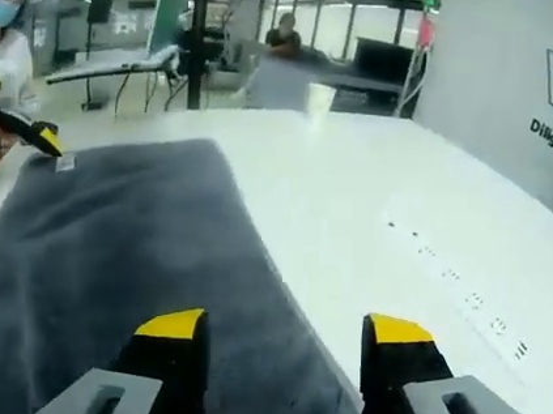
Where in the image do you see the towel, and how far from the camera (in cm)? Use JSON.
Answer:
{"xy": [92, 256], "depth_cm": 21.2}

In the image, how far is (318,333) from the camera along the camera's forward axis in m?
0.20

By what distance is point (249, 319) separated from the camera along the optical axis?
19.7cm

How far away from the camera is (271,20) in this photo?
17.904ft

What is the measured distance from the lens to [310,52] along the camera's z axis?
7.922ft

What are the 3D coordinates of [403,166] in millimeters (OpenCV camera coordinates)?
(251, -77, 506)

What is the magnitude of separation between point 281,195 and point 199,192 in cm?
10.4

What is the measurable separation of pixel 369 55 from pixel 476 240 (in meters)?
3.73

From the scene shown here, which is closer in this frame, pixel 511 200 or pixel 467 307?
pixel 467 307

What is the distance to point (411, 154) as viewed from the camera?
583 millimetres

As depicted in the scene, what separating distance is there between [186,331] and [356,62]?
13.667ft

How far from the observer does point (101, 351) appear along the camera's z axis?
0.14 meters

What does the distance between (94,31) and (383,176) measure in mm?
4633

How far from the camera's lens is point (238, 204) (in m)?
0.32

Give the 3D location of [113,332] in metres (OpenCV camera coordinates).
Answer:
(-0.117, 0.093, 0.161)

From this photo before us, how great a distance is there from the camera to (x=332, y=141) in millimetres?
556

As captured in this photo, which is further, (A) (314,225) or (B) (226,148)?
(B) (226,148)
